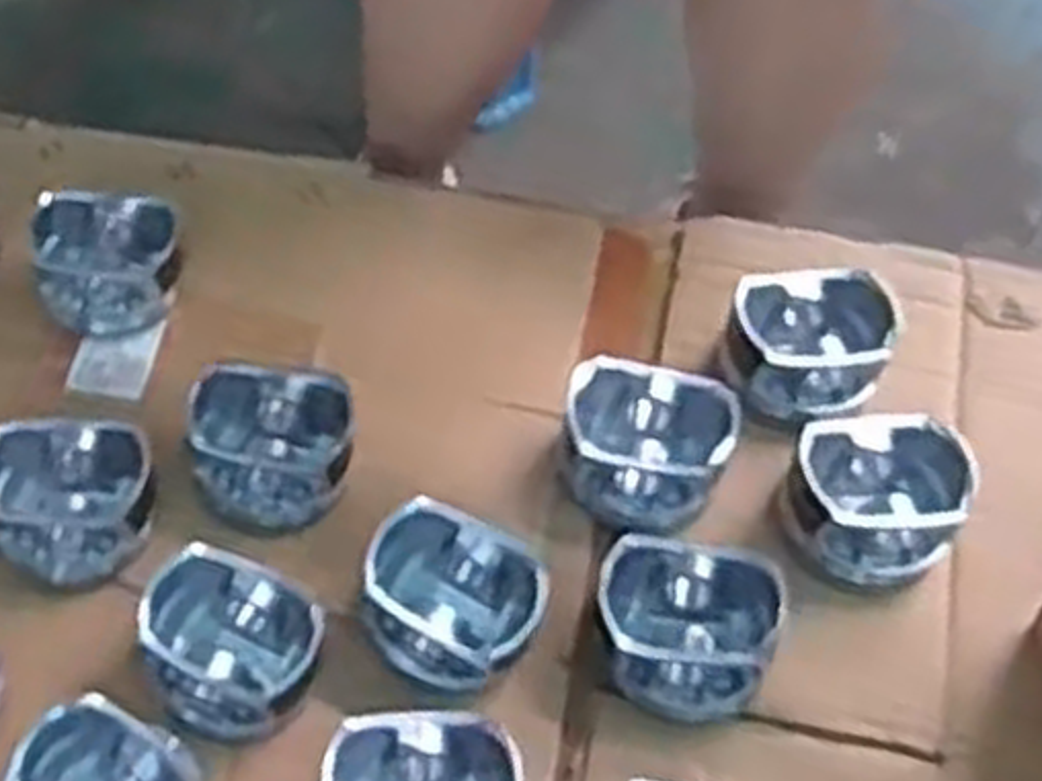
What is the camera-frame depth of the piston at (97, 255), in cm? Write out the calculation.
Edge pixels: (31, 257), (182, 257)
Real size parallel to the image plane ~ 7.7 cm
Apparent size = 182 - 31 = 151 px
Focal length ~ 1560 px
Depth = focal length * real size / apparent size = 1560 * 7.7 / 151 = 79.5 cm
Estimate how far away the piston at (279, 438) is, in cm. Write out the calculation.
Edge pixels: (269, 366), (269, 534)
Real size parallel to the image plane ~ 8.0 cm
Apparent size = 534 - 366 = 168 px
Depth = focal length * real size / apparent size = 1560 * 8.0 / 168 = 74.3 cm
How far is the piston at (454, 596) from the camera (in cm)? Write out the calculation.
Edge pixels: (365, 552), (526, 648)
Real size parallel to the image plane ~ 8.3 cm
Apparent size = sqrt((526 - 365)**2 + (648 - 552)**2) = 187 px
Depth = focal length * real size / apparent size = 1560 * 8.3 / 187 = 69.2 cm
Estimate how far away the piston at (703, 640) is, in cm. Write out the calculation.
Edge pixels: (594, 610), (788, 610)
Real size parallel to the image plane ~ 8.4 cm
Apparent size = 788 - 594 = 194 px
Depth = focal length * real size / apparent size = 1560 * 8.4 / 194 = 67.5 cm
